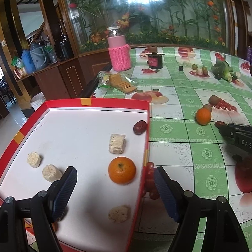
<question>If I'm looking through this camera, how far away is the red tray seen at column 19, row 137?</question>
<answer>20.5 cm</answer>
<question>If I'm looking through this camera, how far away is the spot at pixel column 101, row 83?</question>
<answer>32.8 cm</answer>
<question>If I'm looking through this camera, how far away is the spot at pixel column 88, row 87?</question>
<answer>41.4 cm</answer>
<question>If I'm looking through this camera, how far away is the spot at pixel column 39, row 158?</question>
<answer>17.6 cm</answer>
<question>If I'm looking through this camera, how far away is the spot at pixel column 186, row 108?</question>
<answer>25.9 cm</answer>
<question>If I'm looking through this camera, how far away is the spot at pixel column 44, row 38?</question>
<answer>120.2 cm</answer>
